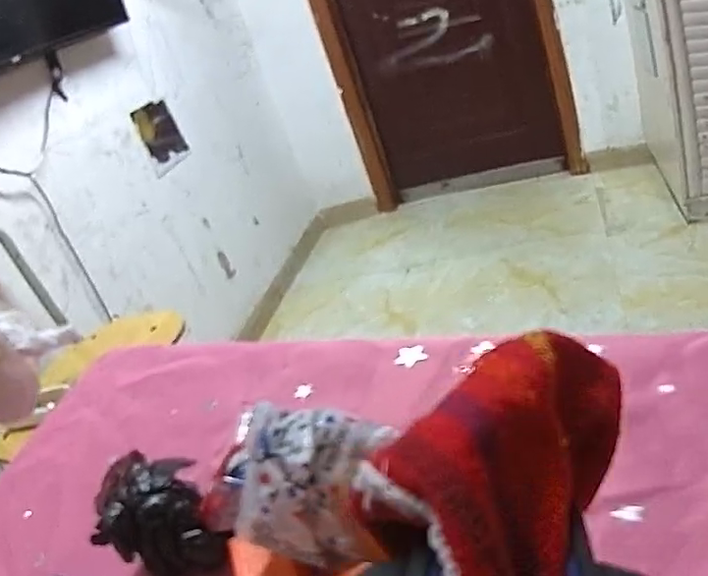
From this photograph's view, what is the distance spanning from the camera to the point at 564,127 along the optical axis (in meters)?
2.265

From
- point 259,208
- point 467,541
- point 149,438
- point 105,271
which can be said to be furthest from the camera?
point 259,208

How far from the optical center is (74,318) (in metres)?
1.329

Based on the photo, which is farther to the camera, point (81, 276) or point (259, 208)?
point (259, 208)

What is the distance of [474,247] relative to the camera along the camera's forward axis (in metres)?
2.074

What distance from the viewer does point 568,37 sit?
6.848ft

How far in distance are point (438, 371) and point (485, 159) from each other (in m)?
2.317

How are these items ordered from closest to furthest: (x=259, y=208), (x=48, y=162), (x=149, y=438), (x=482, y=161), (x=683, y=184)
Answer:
(x=149, y=438)
(x=48, y=162)
(x=683, y=184)
(x=259, y=208)
(x=482, y=161)

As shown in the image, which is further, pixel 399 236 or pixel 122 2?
pixel 399 236

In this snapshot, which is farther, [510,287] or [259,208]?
[259,208]

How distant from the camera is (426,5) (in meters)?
2.208

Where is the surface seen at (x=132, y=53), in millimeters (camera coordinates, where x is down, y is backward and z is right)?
(-718, -1670, -705)

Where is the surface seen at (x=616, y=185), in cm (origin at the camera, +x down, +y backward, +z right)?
(-41.6, -213.5, 97.5)

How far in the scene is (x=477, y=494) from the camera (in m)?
0.091

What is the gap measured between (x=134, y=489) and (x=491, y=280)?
5.508ft

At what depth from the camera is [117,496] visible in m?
0.241

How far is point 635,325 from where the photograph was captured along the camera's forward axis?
140.3 cm

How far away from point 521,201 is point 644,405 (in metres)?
2.149

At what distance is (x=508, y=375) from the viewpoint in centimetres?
10.8

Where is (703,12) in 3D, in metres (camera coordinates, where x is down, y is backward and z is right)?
(-0.831, -1.383, 0.919)

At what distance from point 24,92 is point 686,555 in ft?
5.073

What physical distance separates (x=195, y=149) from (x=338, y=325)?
2.489 feet

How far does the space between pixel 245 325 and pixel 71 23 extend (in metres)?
1.134
